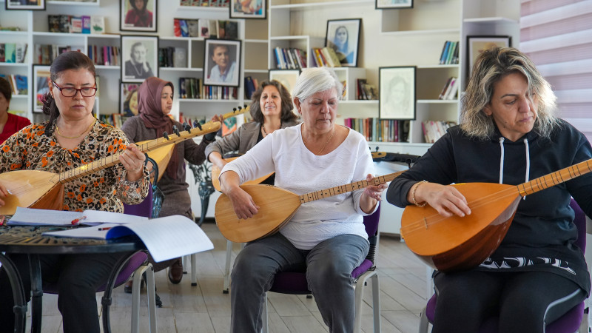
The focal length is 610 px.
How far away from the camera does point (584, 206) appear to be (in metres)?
1.73

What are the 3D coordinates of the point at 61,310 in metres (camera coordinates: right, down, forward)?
(-0.67, 0.41, 1.73)

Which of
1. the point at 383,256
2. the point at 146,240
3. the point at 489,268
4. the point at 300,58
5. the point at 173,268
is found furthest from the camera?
the point at 300,58

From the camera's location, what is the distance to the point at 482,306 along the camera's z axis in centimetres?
158

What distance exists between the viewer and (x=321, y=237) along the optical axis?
2.07 meters

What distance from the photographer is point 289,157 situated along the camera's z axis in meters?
2.21

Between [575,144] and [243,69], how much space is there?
4571mm

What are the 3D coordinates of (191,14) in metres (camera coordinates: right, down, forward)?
(-1.05, -1.52, 6.08)

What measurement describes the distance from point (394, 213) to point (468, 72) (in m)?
1.29

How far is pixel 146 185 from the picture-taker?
6.96ft

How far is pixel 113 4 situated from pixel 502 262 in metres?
5.25

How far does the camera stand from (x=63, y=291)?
5.65ft

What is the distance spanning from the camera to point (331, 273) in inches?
73.5

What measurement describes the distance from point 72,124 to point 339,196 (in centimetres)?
98

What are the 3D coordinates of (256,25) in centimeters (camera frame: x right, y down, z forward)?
(-41, -145, 625)

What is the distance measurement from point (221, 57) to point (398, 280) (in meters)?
3.14

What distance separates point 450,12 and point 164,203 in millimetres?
3043

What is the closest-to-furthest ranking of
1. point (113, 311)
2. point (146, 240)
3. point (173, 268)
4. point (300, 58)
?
point (146, 240) < point (113, 311) < point (173, 268) < point (300, 58)

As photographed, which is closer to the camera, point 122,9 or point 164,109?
point 164,109

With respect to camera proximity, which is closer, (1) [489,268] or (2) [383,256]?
(1) [489,268]

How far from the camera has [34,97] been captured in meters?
5.70

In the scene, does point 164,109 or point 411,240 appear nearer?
point 411,240

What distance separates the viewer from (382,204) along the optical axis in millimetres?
5156
